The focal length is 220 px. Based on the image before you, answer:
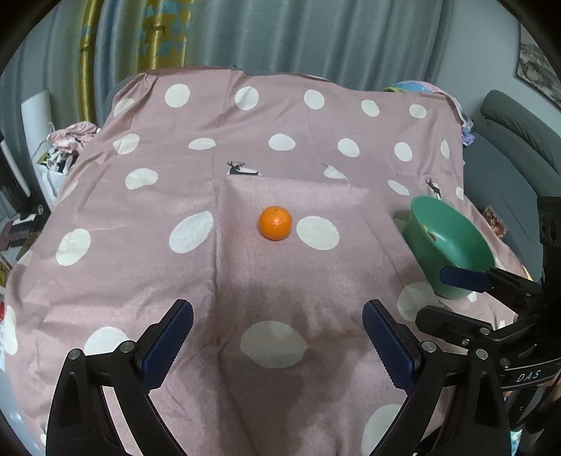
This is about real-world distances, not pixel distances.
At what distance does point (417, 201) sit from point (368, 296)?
0.21 meters

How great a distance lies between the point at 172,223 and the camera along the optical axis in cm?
28.0

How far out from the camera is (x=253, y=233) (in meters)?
0.30

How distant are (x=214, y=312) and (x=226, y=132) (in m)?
0.49

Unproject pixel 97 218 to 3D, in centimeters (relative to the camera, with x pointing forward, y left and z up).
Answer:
(25.4, 28.9, 3.4)

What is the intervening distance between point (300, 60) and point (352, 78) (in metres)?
0.31

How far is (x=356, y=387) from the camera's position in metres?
0.16

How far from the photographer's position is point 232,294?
0.752 feet

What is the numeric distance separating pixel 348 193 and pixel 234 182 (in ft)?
0.68

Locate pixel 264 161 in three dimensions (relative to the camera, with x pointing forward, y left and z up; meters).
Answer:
(0.455, 0.031, 0.171)

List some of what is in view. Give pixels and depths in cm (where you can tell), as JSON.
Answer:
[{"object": "grey sofa", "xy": [508, 151]}, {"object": "pink cloth", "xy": [175, 196], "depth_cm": 31.5}, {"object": "orange", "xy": [275, 223], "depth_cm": 27.6}]

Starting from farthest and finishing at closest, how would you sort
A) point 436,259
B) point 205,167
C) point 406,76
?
point 406,76 → point 205,167 → point 436,259

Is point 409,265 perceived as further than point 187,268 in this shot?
Yes

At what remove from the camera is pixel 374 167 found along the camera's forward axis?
546 millimetres

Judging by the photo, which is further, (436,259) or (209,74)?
(209,74)

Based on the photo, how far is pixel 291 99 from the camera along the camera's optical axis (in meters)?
0.52

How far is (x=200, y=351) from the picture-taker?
0.508 ft

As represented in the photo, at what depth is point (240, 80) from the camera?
459 millimetres
